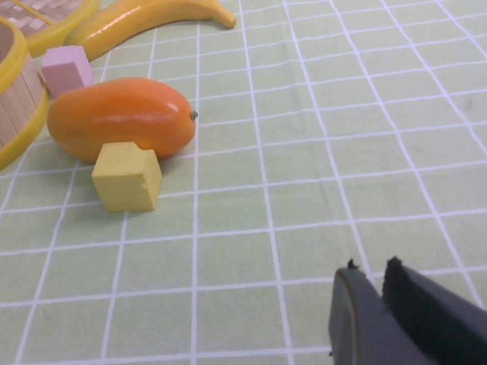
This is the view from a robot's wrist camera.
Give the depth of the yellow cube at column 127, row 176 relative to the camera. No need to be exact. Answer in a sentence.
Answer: The camera's distance to the yellow cube at column 127, row 176 comes out to 0.31 meters.
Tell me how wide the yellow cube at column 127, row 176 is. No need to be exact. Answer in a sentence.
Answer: To fit around the yellow cube at column 127, row 176, the fingers should spread 0.05 meters.
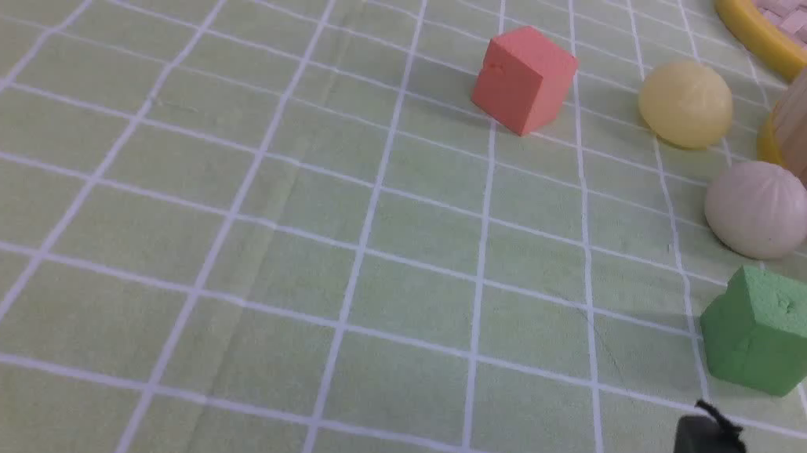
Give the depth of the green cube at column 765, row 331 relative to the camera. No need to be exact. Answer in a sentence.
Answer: The camera's distance to the green cube at column 765, row 331 comes out to 0.27 meters.
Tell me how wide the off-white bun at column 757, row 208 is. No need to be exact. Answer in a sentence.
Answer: To fit around the off-white bun at column 757, row 208, the fingers should spread 0.05 meters.
